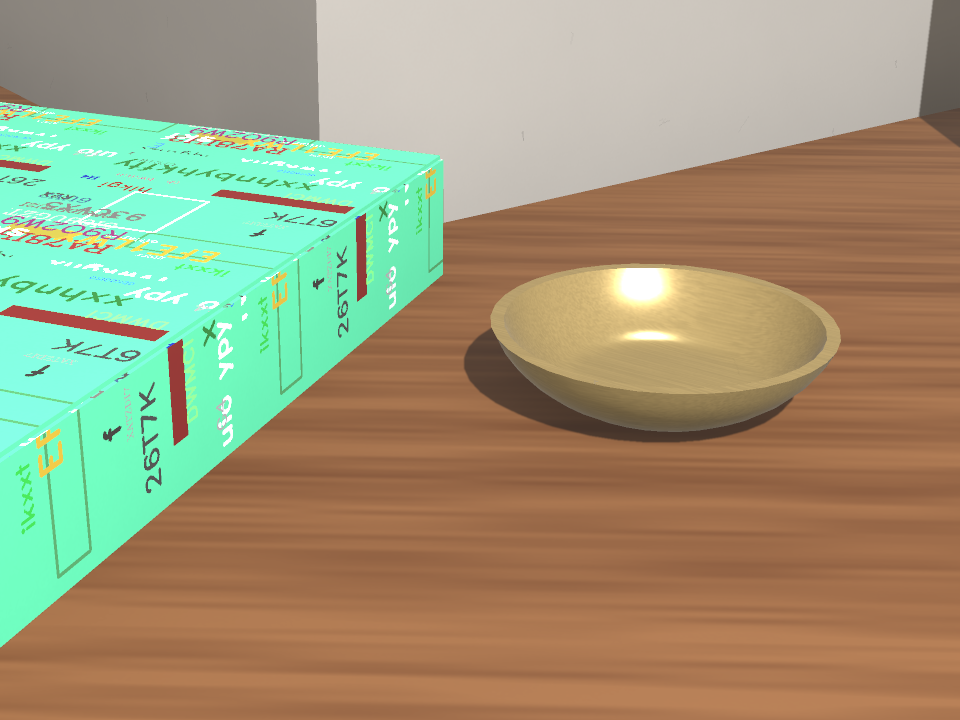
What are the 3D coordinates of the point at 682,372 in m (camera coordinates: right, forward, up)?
(0.047, 0.379, -0.003)

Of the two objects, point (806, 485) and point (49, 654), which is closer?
point (49, 654)

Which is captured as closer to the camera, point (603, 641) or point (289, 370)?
point (603, 641)

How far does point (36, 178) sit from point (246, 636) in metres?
0.175

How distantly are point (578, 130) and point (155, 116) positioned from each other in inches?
5.42

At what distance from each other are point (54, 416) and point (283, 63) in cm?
19.9

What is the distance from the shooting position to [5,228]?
1.233ft

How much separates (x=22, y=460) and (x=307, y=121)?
0.201 m

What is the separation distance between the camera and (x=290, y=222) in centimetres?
38.3

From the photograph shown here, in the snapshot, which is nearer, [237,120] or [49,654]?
[49,654]

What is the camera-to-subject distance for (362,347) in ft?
1.315

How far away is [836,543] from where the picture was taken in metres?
0.315

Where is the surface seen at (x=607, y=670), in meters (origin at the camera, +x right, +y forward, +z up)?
(0.021, 0.274, -0.052)

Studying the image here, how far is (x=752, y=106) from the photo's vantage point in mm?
555

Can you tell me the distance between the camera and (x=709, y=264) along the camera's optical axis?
459mm

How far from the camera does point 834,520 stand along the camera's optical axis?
323 mm

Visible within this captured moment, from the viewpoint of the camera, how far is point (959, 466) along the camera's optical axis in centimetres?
34.6
